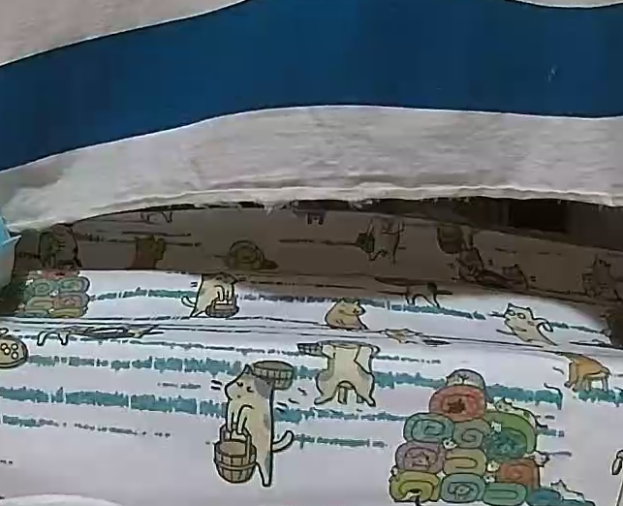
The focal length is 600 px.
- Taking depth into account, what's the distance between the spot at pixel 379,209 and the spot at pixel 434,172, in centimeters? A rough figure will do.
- About 13 centimeters.
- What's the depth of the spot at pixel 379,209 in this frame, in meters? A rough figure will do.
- About 0.42 meters.
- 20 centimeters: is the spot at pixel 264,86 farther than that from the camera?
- Yep.
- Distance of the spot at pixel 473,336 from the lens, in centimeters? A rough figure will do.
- About 32 centimeters.
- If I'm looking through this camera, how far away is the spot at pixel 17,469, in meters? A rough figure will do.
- About 0.25 meters.
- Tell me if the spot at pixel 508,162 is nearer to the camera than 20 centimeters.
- Nope.
